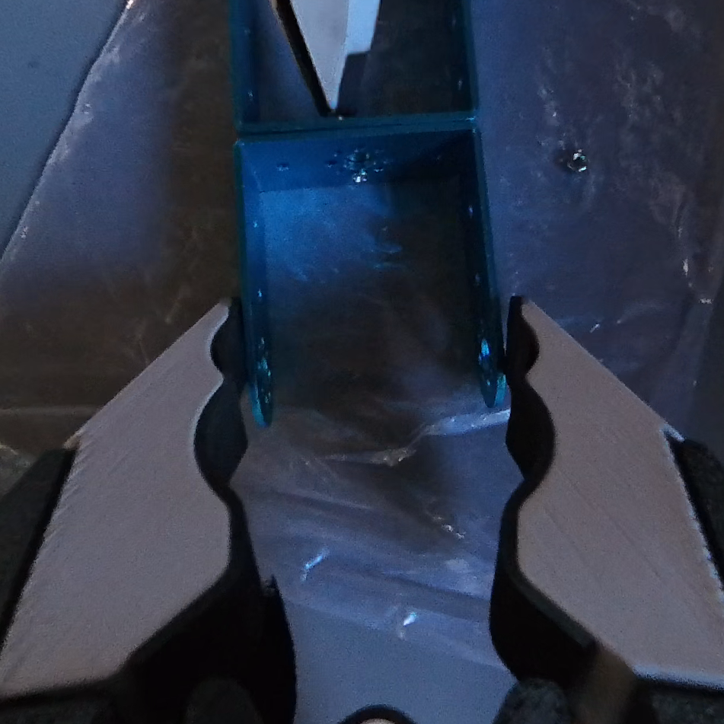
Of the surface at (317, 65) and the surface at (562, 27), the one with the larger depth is the surface at (562, 27).
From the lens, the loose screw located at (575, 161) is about 16.3 centimetres away.
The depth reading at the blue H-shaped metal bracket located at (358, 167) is 15.3 centimetres.
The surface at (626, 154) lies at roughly 16.3 centimetres from the camera.
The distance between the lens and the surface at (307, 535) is 15.1 centimetres.
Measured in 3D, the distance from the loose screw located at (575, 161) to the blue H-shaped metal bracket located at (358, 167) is 5.9 centimetres.
